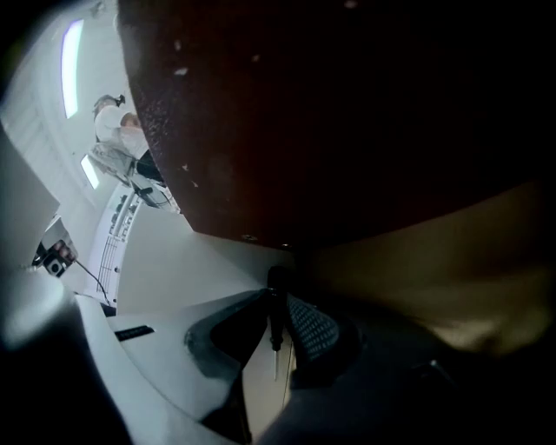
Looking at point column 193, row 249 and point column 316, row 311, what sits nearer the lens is point column 316, row 311.
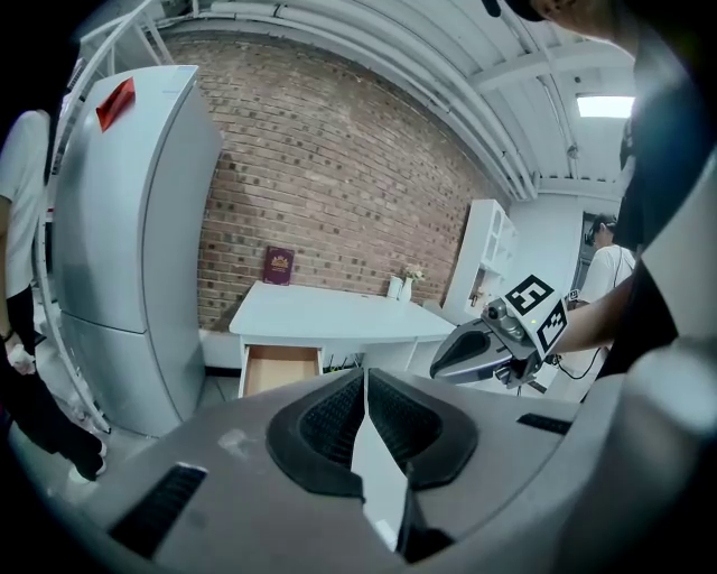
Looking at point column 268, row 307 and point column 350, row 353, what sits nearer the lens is point column 268, row 307.
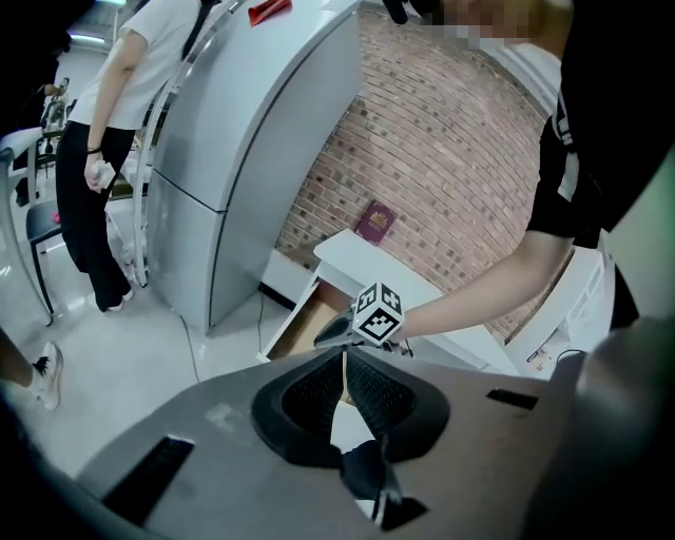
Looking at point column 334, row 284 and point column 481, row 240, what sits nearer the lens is point column 334, row 284.
